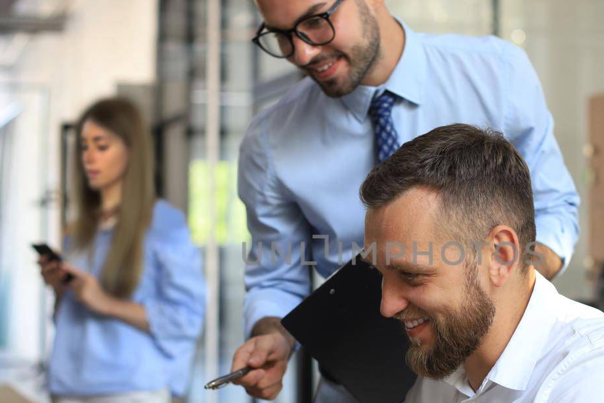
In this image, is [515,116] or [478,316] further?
[515,116]

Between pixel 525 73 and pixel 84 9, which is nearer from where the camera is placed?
pixel 525 73

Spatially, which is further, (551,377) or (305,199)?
(305,199)

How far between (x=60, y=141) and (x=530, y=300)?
1006cm

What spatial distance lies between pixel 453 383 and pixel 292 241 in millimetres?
765

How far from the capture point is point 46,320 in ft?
37.2

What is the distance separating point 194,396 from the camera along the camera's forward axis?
7802 mm

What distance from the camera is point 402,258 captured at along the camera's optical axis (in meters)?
1.36

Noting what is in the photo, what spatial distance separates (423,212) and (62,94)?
11207 mm

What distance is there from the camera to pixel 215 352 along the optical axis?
24.6ft

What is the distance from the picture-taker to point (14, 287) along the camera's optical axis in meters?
13.5

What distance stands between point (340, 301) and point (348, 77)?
39 centimetres

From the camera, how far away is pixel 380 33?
198 cm

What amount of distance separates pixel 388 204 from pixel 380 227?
1.3 inches

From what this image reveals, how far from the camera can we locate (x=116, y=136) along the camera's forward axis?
3.36 metres

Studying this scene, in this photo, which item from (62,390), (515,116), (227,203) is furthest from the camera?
(227,203)

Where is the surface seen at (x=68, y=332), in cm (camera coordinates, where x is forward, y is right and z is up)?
(329, -68, -38)

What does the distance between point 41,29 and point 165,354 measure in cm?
990

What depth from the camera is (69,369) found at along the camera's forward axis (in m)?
3.20

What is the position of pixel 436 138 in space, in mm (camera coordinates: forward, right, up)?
(1404, 171, 80)

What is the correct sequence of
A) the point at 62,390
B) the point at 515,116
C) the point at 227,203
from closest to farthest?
the point at 515,116 → the point at 62,390 → the point at 227,203

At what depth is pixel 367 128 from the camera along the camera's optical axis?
6.80 ft

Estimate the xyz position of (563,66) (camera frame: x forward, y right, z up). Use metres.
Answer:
(7.07, 1.67, 0.87)
